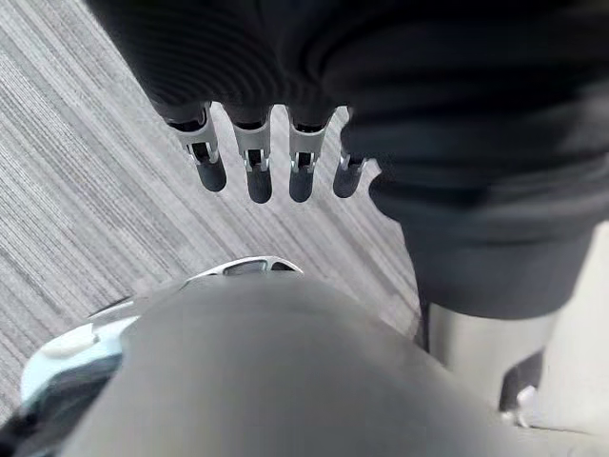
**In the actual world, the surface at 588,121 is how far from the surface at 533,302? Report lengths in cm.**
4.4 cm

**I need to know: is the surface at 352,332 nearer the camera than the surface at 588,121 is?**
no

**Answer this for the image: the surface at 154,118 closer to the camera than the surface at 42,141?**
no

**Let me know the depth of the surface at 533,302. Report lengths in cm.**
6.9 cm

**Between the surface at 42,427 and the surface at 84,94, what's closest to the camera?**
the surface at 42,427

